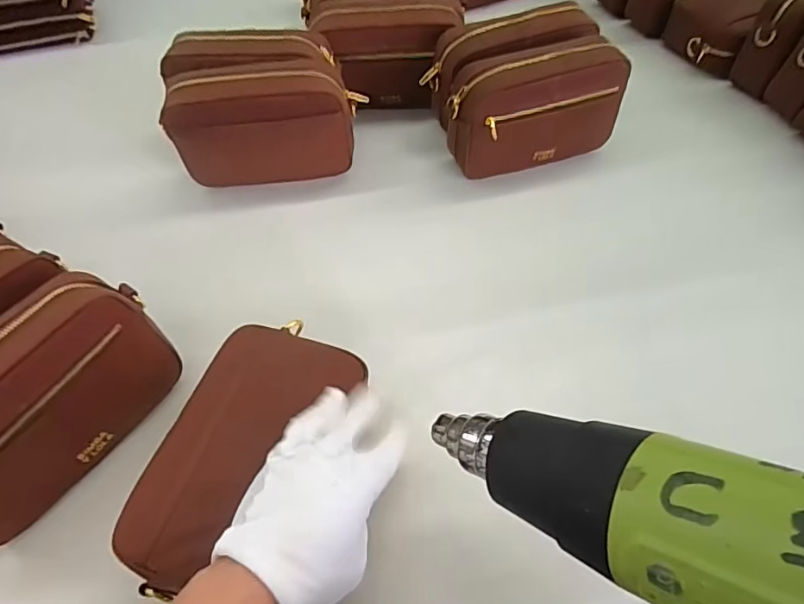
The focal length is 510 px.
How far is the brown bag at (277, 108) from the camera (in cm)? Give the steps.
Edges: (163, 100), (369, 100)
Real span ≈ 23.8 cm
Apparent span = 369 - 163 = 206 px
Distance from the camera = focal length × real span / apparent span = 510 × 23.8 / 206 = 58.9 cm
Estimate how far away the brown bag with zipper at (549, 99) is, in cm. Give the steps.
Edges: (447, 125), (626, 87)
Real span ≈ 20.5 cm
Apparent span = √((626 - 447)² + (125 - 87)²) = 183 px
Distance from the camera = focal length × real span / apparent span = 510 × 20.5 / 183 = 57.1 cm
